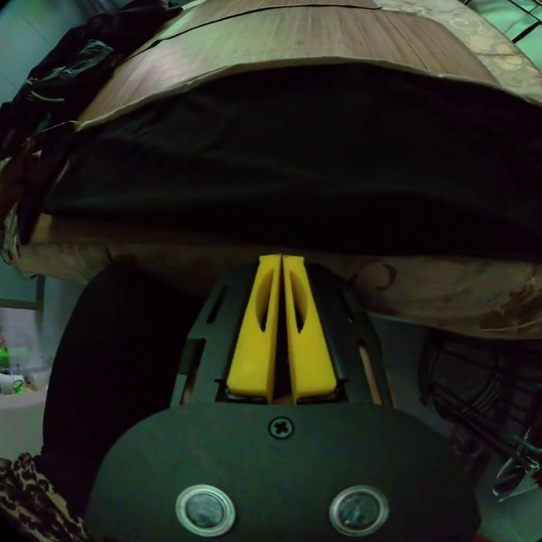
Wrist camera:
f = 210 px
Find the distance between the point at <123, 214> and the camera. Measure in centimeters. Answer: Depth: 22.0 cm.
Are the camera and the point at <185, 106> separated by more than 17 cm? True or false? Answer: true
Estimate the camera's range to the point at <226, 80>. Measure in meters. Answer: Around 0.219 m.
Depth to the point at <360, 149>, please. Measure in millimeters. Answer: Around 161 mm.
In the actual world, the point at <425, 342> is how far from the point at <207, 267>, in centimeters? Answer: About 71.5 cm.
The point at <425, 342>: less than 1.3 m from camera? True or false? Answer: true
